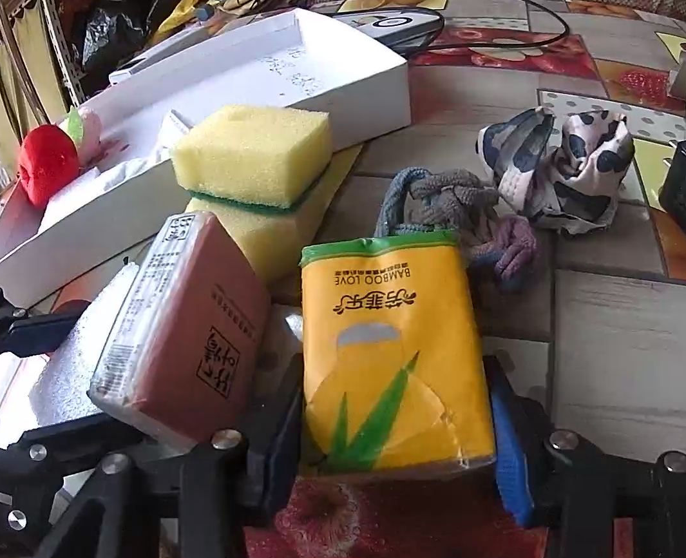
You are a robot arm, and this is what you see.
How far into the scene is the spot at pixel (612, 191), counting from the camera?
123mm
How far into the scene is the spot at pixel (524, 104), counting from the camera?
227mm
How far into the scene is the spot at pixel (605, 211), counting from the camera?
136mm
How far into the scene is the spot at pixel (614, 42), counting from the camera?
275mm
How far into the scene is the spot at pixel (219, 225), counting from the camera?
129mm
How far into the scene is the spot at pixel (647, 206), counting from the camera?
153mm
